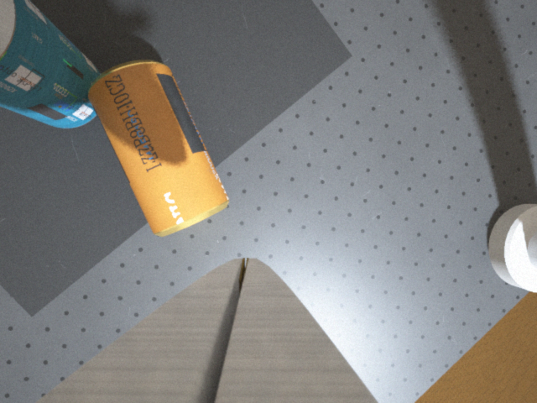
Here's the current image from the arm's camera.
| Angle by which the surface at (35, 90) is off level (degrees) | 90 |
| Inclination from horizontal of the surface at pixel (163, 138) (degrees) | 15 |
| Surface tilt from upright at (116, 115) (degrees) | 63 |
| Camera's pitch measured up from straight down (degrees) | 10 |
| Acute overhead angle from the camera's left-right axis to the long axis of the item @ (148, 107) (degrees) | 66 |
